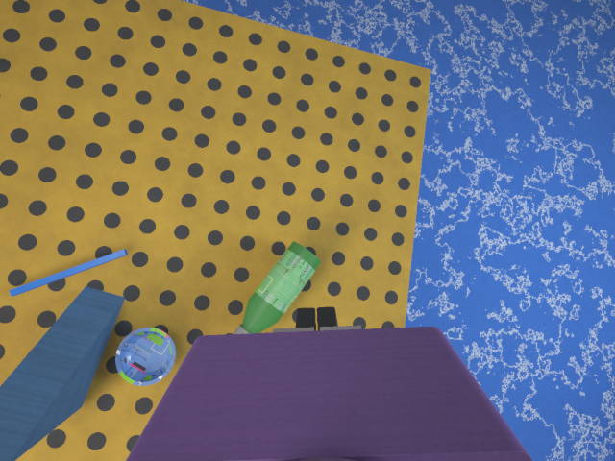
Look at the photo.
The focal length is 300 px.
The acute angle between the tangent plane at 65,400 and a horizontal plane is 90 degrees.
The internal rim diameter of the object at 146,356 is 7 cm.
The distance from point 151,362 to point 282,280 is 22 cm.
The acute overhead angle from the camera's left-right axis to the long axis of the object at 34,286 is 22 degrees.
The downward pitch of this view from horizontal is 78 degrees.
